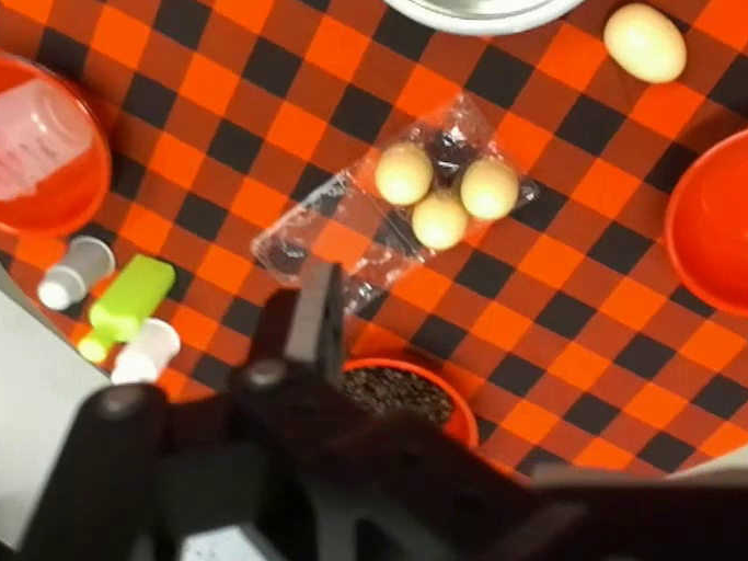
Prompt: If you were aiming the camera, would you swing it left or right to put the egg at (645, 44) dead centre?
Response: right

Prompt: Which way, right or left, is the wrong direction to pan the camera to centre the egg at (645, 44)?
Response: left

